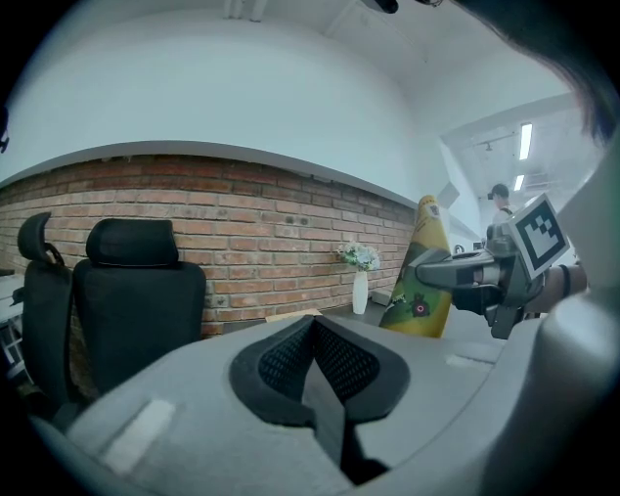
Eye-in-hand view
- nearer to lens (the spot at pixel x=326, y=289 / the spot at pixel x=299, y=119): the spot at pixel x=299, y=119
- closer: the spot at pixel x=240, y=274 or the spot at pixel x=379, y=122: the spot at pixel x=240, y=274
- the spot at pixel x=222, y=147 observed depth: 17 in
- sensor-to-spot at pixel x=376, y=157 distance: 29 in
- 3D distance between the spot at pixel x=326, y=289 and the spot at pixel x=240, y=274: 17 in
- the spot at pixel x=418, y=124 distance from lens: 39 in
